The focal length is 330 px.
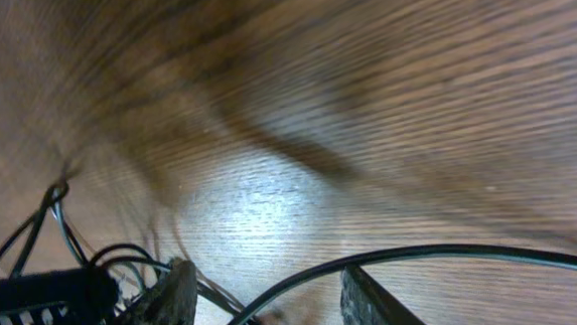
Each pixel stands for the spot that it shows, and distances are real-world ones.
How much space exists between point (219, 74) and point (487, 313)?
11.6cm

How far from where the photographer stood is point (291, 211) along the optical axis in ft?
0.413

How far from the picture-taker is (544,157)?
0.076 meters

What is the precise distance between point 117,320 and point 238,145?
2.82 inches

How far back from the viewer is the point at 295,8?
3.27 inches

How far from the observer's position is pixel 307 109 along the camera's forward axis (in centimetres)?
9.8

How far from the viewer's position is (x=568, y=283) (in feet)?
0.293

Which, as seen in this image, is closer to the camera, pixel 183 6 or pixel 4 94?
pixel 183 6

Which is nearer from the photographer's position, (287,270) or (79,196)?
(287,270)

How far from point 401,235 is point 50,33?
16.6 centimetres

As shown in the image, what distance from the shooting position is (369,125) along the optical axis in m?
0.091

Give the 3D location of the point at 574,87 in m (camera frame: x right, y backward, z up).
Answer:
(0.056, -0.066, 0.015)

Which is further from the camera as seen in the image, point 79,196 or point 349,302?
point 79,196

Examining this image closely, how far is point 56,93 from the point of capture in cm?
16.3

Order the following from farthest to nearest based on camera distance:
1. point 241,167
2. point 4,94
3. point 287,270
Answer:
point 4,94 → point 287,270 → point 241,167

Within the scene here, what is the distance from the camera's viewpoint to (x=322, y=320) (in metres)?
0.158

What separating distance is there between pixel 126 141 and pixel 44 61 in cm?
5.7

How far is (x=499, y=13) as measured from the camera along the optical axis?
6.5 centimetres

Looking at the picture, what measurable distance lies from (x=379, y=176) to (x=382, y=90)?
2.7 centimetres

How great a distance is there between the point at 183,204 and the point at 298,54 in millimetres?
104

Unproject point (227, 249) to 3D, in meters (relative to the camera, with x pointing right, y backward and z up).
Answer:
(-0.031, -0.164, -0.044)

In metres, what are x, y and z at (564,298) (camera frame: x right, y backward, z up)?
(0.075, -0.092, -0.037)

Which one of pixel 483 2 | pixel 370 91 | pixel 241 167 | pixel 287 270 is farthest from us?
pixel 287 270
